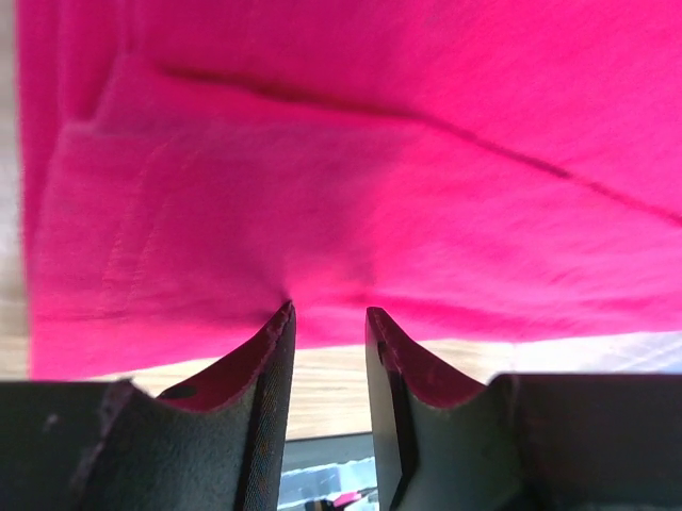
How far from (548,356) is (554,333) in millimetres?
109

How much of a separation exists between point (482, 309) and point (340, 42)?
0.158 meters

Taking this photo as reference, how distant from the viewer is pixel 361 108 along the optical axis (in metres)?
0.090

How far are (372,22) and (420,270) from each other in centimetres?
9.8

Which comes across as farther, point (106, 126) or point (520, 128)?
point (520, 128)

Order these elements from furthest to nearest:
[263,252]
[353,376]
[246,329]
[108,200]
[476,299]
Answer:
1. [353,376]
2. [476,299]
3. [246,329]
4. [263,252]
5. [108,200]

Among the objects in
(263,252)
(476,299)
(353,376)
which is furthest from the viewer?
(353,376)

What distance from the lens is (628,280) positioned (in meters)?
0.216

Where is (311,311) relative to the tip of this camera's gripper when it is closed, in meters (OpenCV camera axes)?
(-0.008, 0.002, 0.012)

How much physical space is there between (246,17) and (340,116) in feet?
0.092

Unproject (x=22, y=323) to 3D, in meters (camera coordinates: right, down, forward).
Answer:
(-0.091, 0.019, 0.118)

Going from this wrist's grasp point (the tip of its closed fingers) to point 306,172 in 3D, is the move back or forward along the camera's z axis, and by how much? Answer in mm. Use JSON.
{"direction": "back", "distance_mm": 48}

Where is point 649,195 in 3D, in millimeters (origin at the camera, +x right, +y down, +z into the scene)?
(115, -23, 155)

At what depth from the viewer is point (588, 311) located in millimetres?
239

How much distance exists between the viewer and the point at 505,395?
1.44 inches

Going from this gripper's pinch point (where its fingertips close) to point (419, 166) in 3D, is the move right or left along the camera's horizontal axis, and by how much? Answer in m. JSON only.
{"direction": "right", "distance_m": 0.024}

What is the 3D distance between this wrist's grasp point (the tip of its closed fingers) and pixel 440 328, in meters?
0.083

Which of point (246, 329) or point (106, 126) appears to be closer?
point (106, 126)

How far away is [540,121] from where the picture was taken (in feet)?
0.356

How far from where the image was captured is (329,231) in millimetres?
124

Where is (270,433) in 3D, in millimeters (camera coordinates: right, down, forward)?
(-15, 36, 85)

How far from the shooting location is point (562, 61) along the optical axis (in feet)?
0.307

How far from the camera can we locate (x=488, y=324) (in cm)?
22.1

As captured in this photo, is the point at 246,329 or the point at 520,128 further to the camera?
the point at 246,329

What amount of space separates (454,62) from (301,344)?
0.132m

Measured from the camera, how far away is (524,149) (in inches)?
4.58

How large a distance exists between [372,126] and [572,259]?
131mm
